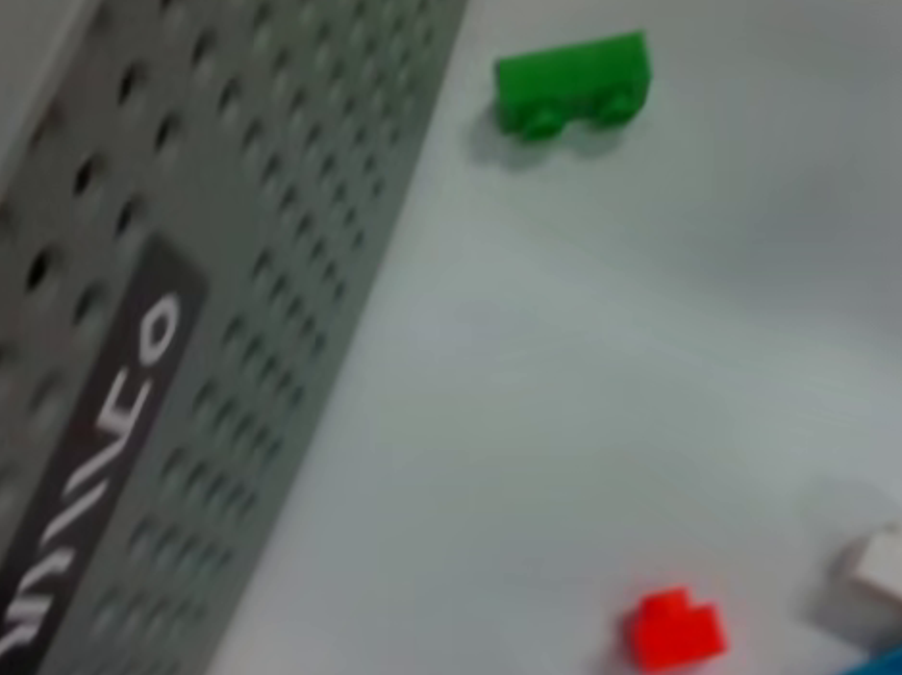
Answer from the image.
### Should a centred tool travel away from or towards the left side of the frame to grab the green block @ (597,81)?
Away from

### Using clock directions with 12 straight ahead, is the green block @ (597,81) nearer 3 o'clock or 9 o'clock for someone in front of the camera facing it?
9 o'clock

